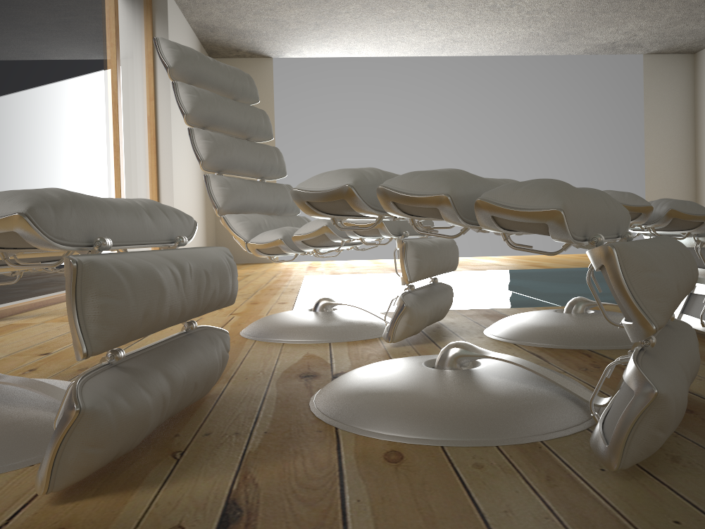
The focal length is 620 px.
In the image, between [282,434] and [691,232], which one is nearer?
[282,434]

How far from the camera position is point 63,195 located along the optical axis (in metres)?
0.86

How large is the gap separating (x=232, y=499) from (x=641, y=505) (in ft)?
1.57

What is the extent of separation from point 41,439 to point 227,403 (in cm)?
35

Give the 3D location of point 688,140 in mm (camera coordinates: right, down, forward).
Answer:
(4186, -1544, 7717)

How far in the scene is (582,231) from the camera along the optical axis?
2.96ft

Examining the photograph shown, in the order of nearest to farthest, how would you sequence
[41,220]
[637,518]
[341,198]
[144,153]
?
[637,518], [41,220], [341,198], [144,153]

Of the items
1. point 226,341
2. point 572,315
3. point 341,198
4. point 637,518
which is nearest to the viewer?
point 637,518

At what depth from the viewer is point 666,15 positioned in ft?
20.4

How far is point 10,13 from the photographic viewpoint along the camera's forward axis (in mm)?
2843

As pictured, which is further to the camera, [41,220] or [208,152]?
[208,152]

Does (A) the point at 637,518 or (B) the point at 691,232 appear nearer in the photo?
(A) the point at 637,518

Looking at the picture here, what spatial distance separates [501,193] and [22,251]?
2.23ft

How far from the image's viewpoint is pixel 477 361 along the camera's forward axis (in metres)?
1.22

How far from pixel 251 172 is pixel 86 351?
60.6 inches

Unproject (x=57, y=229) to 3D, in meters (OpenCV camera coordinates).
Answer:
(-0.38, -0.04, 0.81)

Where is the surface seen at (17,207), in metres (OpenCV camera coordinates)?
(-0.41, -0.07, 0.76)

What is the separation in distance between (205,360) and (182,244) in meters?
0.22

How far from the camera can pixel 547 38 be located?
6899 millimetres

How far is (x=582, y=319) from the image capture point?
1788mm

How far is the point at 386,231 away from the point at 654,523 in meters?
1.16

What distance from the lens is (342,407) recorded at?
1079 mm

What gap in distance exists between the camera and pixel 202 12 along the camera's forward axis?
5.84m
